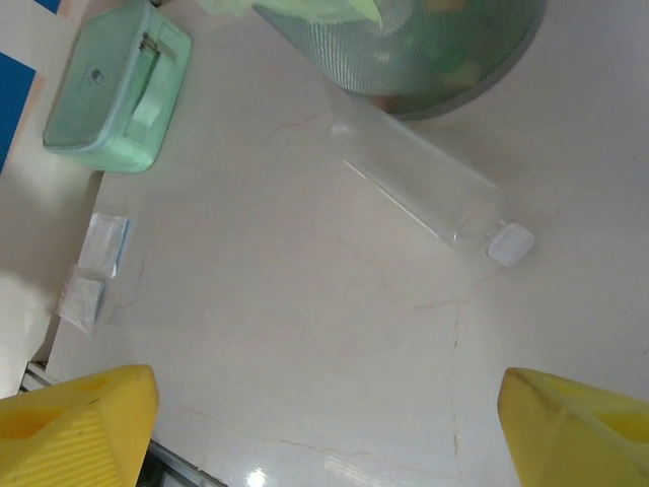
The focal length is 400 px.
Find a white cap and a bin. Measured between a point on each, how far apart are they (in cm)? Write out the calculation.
White cap: pixel (510, 244), depth ≈ 28.3 cm
Bin: pixel (406, 50), depth ≈ 29.2 cm
Offset in the image plane ≈ 16.0 cm
Depth offset = 29.2 - 28.3 = 0.9 cm
Total distance = √(offset in the image plane² + depth offset²) = √(16.0² + 0.9²) = 16.0 cm
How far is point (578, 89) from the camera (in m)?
0.319
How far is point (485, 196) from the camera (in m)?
0.289
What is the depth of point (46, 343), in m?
0.724
